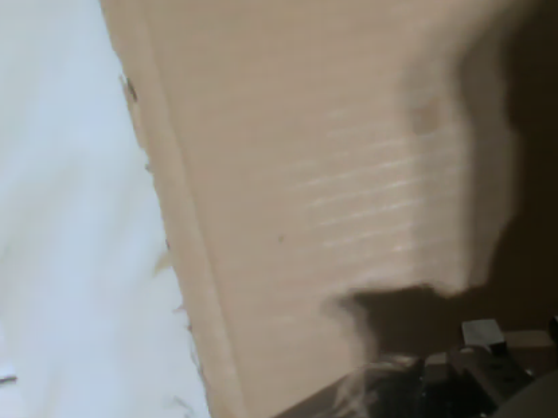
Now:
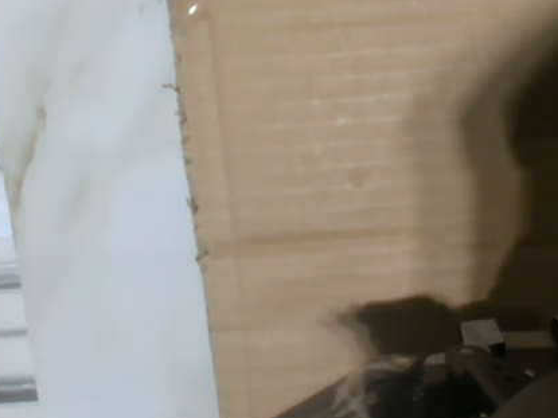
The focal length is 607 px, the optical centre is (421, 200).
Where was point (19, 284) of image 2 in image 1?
out of view
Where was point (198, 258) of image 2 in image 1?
out of view
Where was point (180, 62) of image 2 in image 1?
out of view
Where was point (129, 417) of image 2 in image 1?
out of view
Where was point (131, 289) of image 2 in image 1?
out of view
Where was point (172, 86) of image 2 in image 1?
out of view
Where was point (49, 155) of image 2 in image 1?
out of view
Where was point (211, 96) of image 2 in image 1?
out of view
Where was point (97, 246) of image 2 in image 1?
out of view
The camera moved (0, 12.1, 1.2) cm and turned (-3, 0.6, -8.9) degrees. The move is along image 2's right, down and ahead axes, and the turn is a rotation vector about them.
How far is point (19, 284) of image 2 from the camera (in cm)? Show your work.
Same point in image 1: out of view, so can't triangulate
Estimated depth ≈ 23.6 cm
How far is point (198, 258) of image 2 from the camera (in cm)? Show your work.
Same point in image 1: out of view, so can't triangulate
Estimated depth ≈ 23.0 cm
